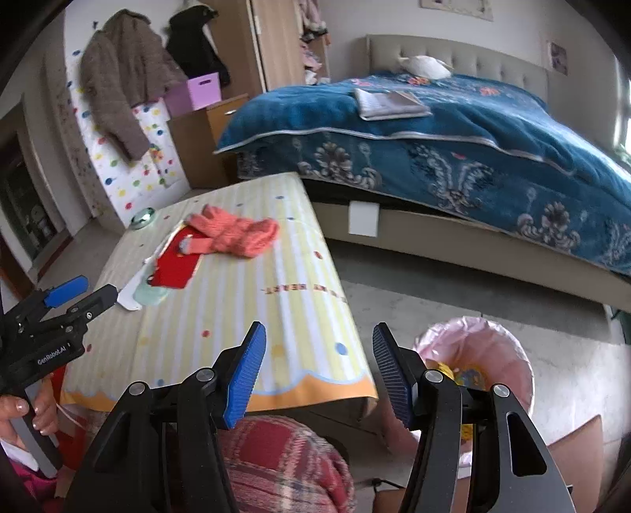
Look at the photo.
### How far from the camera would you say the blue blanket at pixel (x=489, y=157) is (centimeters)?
The camera is 37.9 centimeters from the blue blanket at pixel (x=489, y=157).

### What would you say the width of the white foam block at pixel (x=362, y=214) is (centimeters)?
Around 8.2 centimeters across.

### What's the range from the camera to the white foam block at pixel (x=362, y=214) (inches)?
Estimated at 25.4 inches.

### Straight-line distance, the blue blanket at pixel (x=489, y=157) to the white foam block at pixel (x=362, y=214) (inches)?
~14.5 inches

